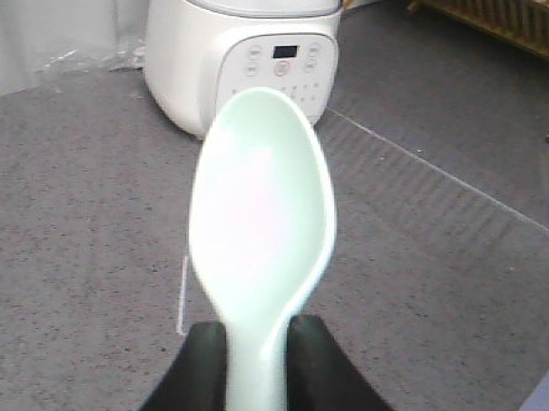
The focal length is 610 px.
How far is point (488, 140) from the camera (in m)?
0.85
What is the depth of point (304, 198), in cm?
16.9
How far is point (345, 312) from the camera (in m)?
0.54
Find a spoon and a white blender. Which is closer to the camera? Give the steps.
Spoon: pixel (262, 211), depth ~ 16.8 cm
White blender: pixel (246, 6), depth ~ 63.0 cm
Depths: 16.8 < 63.0
Closer to the camera: spoon
